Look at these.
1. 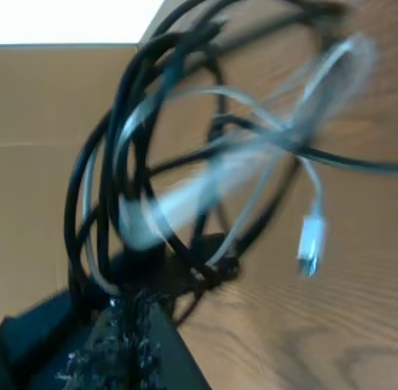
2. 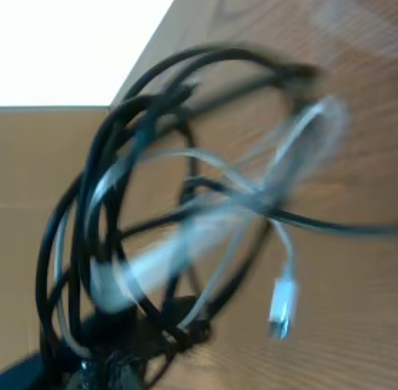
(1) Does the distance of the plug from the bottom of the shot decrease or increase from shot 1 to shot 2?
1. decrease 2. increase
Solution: 1
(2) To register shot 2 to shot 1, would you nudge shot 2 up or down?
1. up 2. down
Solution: 1
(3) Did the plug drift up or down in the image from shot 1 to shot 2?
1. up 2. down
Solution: 2
